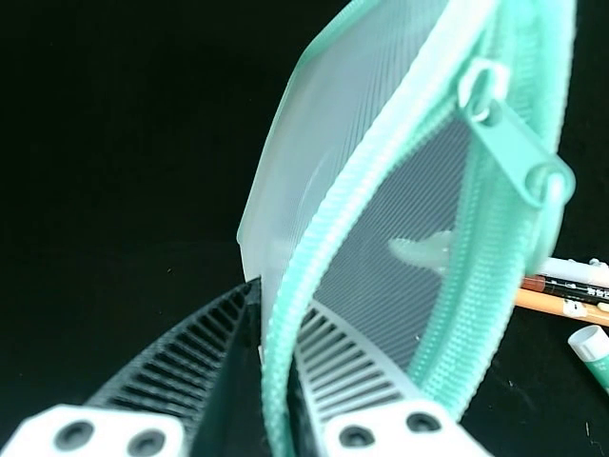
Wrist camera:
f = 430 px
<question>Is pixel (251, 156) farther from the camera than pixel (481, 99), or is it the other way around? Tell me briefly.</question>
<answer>Farther: pixel (251, 156)</answer>
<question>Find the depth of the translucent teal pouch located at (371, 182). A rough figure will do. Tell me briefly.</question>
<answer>Looks like 9 cm.</answer>
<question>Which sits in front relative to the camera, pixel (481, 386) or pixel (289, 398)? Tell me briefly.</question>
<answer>The closer one is pixel (289, 398).</answer>
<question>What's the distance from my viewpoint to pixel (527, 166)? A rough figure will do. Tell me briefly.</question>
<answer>I'd estimate 9 cm.</answer>
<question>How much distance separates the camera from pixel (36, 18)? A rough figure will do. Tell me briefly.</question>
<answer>27 cm, roughly.</answer>
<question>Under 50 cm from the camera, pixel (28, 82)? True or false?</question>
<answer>True.</answer>
